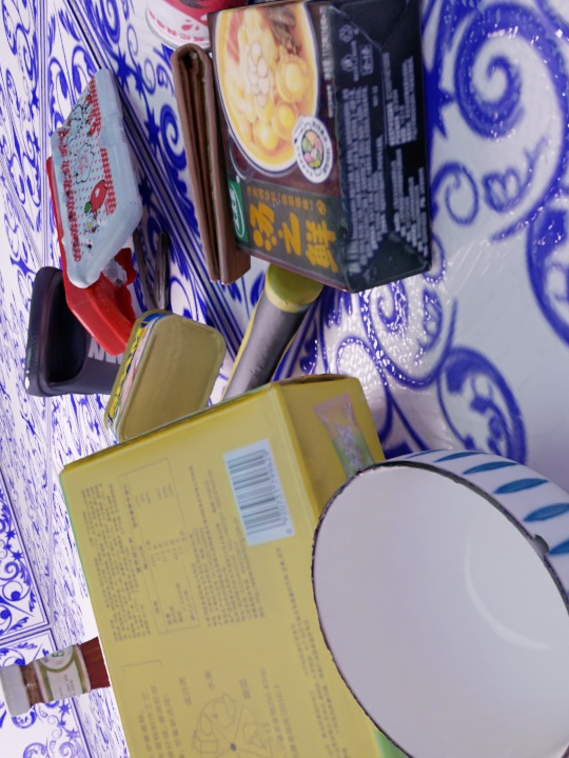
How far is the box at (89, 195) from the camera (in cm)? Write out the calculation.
Opposite edges: (81, 97), (119, 356)
Physical size ≈ 20.0 cm
Apparent size = √((119 − 81)² + (356 − 97)²) = 262 px
Focal length ≈ 970 px
Distance = focal length × physical size ÷ apparent size = 970 × 20.0 ÷ 262 = 74.0 cm
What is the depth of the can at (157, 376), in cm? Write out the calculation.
Opposite edges: (163, 310), (117, 442)
Physical size ≈ 9.6 cm
Apparent size = √((163 − 117)² + (442 − 310)²) = 140 px
Distance = focal length × physical size ÷ apparent size = 970 × 9.6 ÷ 140 = 66.5 cm
